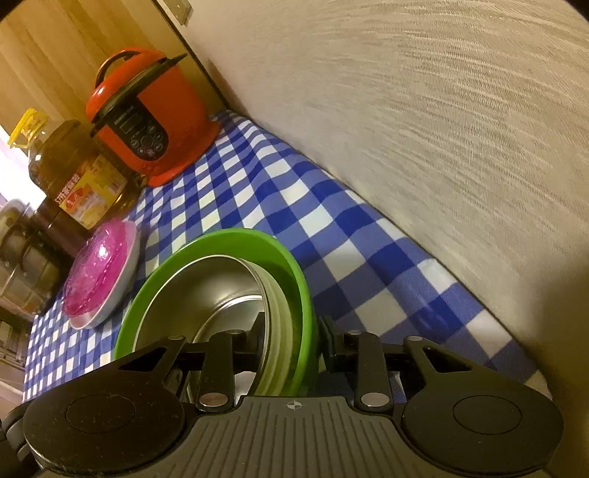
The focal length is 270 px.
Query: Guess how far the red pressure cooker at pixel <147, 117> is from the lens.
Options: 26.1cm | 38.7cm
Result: 38.7cm
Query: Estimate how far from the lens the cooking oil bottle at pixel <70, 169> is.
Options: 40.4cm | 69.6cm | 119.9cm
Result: 40.4cm
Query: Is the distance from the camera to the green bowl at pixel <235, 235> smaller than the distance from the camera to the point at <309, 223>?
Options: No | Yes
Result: Yes
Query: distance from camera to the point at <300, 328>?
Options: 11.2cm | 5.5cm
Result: 11.2cm
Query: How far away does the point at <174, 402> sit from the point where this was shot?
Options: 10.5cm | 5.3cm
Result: 5.3cm
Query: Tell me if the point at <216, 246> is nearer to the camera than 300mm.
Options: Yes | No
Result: Yes
